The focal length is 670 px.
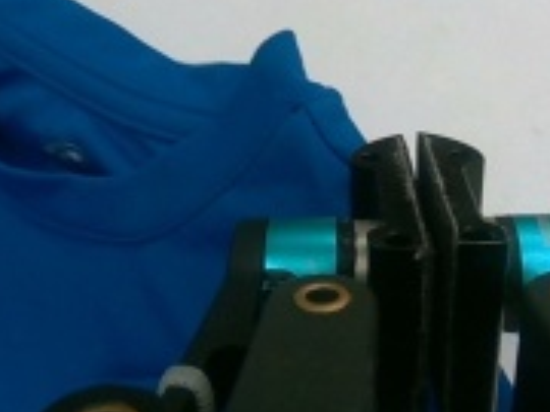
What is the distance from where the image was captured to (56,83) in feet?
0.65

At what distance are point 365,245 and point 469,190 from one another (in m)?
0.02

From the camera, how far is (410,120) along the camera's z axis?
244mm

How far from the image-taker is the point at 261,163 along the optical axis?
16.3cm

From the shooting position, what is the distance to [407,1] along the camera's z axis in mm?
288

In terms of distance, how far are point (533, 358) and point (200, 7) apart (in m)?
0.27

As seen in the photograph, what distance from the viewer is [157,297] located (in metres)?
0.18

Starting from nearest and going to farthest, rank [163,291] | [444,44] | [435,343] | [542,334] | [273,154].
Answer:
[542,334], [435,343], [273,154], [163,291], [444,44]

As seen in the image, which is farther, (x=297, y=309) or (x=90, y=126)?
(x=90, y=126)

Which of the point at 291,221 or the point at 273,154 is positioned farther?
the point at 273,154

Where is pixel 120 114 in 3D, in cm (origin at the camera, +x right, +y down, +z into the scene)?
(-4.2, -2.5, 18.8)

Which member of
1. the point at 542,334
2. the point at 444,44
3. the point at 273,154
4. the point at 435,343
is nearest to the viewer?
the point at 542,334

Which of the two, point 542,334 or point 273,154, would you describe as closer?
point 542,334

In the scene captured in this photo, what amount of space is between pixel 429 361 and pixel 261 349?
34 mm

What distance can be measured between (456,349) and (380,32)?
214mm

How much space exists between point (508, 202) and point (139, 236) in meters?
0.12

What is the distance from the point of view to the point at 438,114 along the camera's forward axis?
0.24m

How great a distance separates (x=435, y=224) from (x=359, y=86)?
0.17 m

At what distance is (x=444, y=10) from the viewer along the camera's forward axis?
28.0 centimetres

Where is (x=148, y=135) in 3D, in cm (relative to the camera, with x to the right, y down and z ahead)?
(-3.4, -1.9, 18.5)

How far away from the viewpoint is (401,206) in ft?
0.31

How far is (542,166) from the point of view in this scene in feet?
0.73

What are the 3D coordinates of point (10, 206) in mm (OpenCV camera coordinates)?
(-78, 0, 206)
